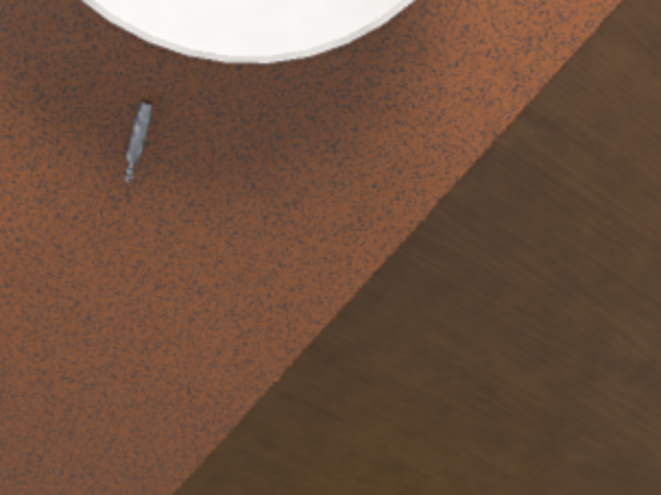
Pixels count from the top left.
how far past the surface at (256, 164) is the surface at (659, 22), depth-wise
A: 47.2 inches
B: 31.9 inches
B
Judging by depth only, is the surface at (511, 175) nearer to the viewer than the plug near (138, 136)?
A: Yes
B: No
B
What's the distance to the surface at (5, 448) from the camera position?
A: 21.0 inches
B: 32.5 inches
A
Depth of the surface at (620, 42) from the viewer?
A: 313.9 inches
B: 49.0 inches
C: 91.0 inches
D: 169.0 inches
B
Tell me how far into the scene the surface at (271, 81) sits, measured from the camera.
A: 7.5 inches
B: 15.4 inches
B
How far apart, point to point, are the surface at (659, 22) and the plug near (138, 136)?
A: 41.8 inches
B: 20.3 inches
A
